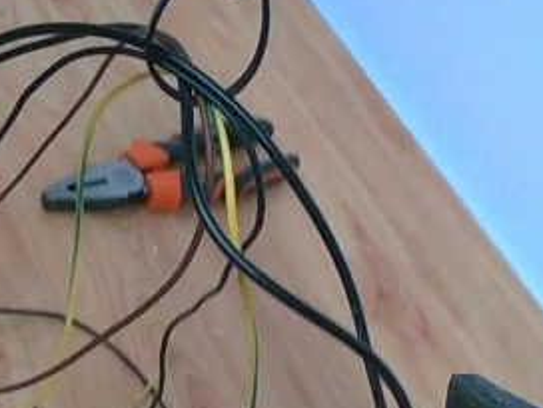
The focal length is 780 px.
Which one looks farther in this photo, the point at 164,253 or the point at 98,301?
the point at 164,253

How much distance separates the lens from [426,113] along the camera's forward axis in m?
0.726

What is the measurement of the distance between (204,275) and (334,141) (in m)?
0.217

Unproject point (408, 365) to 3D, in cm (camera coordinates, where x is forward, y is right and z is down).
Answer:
(50.1, 8.8, 10.4)

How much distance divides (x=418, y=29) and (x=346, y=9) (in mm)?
96

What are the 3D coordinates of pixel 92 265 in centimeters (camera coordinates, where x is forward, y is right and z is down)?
(43.7, -10.2, 3.5)

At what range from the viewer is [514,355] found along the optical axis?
56.0 centimetres

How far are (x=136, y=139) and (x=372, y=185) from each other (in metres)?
0.198

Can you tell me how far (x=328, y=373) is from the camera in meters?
0.463

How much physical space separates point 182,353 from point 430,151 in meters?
0.377

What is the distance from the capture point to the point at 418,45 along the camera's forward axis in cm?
73.1

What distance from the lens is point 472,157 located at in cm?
68.9

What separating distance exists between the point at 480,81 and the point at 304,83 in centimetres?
14.7

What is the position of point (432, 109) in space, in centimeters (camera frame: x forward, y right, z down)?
(72.0, 14.3, -8.3)

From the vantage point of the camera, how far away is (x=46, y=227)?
0.440 m

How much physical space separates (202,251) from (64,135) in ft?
0.385

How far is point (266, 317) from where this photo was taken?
471mm

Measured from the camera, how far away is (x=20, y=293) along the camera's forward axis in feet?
1.315

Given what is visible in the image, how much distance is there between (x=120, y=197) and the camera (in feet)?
1.521
